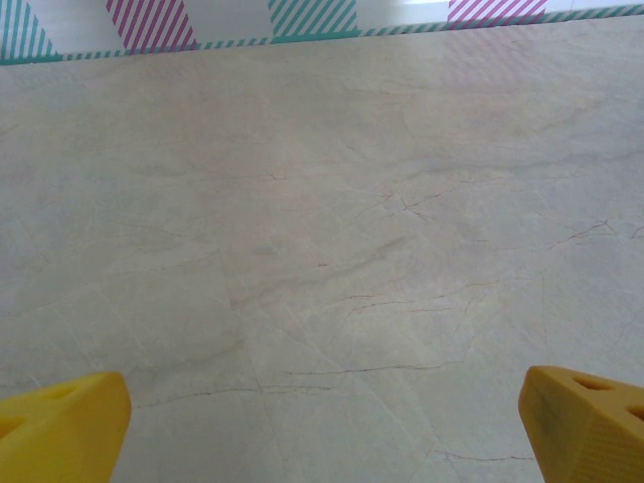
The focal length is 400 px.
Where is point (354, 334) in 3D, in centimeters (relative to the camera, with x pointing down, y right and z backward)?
(4.1, 1.7, -17.7)

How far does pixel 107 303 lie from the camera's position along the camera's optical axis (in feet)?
0.67

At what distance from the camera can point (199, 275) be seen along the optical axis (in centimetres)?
20.8

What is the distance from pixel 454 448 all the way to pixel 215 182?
0.20 meters

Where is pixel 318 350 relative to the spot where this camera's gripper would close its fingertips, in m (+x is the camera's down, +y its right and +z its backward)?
(0.012, -0.001, -0.081)

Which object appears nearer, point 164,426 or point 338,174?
point 164,426

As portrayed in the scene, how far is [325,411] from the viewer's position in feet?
0.51

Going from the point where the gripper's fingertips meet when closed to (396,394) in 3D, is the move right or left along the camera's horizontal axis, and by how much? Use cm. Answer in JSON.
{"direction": "right", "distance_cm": 3.0}

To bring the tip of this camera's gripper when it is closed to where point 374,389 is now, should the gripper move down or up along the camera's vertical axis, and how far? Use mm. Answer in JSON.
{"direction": "down", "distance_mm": 24}

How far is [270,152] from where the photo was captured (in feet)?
0.89

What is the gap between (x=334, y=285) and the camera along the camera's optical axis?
19.5cm

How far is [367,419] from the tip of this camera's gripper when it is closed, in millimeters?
71

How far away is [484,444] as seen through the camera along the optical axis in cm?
14.3

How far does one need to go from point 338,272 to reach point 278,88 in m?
0.20

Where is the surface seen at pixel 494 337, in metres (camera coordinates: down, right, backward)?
(0.040, 0.076, -0.168)

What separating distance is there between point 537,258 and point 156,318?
189 mm

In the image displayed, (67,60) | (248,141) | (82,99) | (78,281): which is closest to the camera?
(78,281)

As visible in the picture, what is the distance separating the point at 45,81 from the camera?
39.0 cm

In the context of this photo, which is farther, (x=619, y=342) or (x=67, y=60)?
(x=67, y=60)

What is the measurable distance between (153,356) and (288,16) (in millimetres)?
359

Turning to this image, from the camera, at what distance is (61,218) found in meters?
0.25

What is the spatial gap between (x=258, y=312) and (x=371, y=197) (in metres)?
0.09

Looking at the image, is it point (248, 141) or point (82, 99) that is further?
point (82, 99)

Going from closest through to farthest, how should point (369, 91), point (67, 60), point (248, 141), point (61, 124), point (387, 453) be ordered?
point (387, 453)
point (248, 141)
point (369, 91)
point (61, 124)
point (67, 60)

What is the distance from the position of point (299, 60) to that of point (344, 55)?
4.1cm

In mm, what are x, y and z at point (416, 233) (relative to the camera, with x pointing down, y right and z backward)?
(-5, 52, -209)

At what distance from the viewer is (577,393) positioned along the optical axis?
0.244ft
